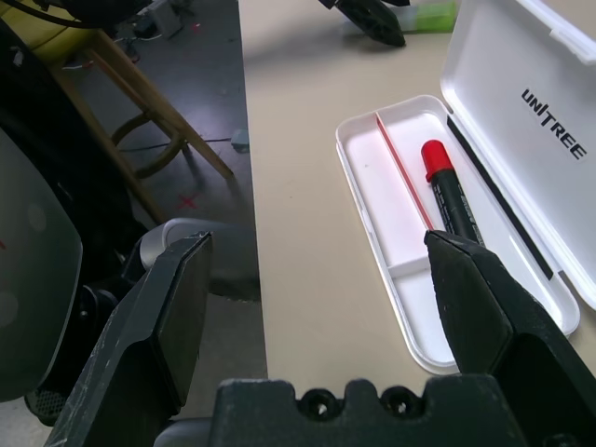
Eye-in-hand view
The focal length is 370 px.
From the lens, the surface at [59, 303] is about 26.9 cm away.
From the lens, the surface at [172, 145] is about 118.6 cm away.
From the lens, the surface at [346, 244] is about 25.5 cm away.
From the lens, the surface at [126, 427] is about 7.0 cm away.
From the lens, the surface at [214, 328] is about 106.9 cm away.
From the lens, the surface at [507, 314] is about 8.0 cm away.
